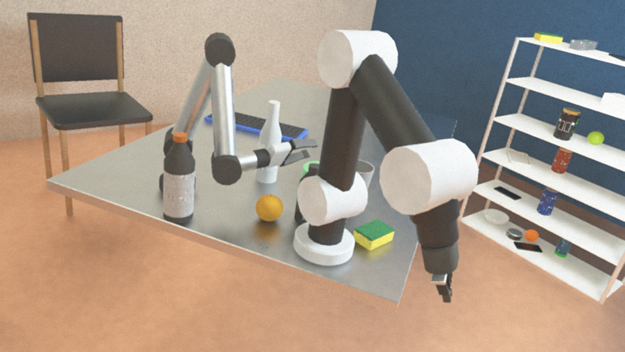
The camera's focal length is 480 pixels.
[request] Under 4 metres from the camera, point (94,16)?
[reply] Yes
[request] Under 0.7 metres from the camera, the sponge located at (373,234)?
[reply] No
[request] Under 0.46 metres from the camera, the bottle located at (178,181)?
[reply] No
